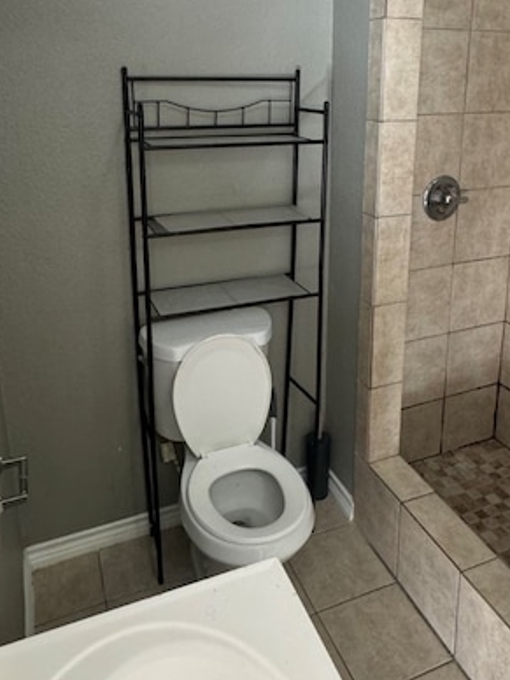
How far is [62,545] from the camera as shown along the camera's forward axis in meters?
2.33

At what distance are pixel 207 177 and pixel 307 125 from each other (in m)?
0.41

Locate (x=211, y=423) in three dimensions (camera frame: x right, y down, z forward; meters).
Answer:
(-0.14, 0.24, 2.10)

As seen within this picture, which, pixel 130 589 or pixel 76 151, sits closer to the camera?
pixel 76 151

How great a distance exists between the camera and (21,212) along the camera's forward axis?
6.00 ft

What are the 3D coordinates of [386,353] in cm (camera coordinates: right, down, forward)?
(46, 2, 209)

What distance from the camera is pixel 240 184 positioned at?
79.6 inches

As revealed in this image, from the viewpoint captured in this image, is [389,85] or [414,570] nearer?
[389,85]

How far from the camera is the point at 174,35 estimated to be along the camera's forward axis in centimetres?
176

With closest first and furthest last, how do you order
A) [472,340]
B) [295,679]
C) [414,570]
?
1. [295,679]
2. [414,570]
3. [472,340]

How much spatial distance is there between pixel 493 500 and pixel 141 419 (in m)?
1.36

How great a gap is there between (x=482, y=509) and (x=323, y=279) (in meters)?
1.05

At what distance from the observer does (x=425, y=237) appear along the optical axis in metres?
2.24

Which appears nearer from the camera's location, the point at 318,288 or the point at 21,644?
the point at 21,644

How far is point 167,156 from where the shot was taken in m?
1.90

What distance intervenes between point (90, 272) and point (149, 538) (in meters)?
1.03

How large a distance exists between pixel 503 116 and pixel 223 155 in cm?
110

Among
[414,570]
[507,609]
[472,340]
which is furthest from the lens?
[472,340]

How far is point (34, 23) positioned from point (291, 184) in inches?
37.4

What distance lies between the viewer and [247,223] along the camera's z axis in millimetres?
1955

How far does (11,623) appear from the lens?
1.83 metres

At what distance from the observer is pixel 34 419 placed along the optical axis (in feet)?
6.91

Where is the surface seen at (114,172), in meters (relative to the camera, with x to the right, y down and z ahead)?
(-0.44, -0.55, 1.87)
